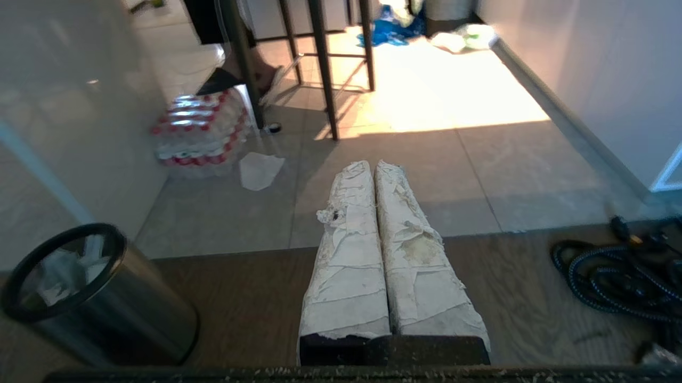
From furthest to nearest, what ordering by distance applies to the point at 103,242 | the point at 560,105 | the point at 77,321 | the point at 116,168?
the point at 560,105 → the point at 116,168 → the point at 103,242 → the point at 77,321

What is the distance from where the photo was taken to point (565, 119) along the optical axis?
52.10 inches

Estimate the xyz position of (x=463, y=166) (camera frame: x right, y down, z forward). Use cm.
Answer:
(40.4, -9.3, 117.7)

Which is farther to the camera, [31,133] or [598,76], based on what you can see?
[598,76]

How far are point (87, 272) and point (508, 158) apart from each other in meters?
1.229

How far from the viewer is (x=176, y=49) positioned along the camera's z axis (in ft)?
7.745

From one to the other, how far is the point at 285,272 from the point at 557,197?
0.843 metres

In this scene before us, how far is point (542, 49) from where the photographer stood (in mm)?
1345

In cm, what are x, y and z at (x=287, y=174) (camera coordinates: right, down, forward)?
(-21.1, -6.9, 124.2)

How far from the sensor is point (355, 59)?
191.4 centimetres

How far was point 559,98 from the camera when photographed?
127.7 centimetres

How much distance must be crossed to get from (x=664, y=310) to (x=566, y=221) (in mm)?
292

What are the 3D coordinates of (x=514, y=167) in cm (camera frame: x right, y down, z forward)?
(57.0, -9.0, 115.2)

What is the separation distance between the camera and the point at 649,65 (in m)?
0.842

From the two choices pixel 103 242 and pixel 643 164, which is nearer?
pixel 103 242

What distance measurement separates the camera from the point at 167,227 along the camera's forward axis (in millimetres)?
1106

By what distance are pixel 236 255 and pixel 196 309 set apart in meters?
0.181

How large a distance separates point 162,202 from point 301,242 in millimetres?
557

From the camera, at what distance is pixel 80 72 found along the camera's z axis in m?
0.912

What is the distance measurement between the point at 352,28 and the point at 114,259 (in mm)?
2091

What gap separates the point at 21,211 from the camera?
1.015m

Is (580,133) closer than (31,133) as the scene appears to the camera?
No

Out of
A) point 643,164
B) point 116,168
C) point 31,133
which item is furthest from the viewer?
point 116,168
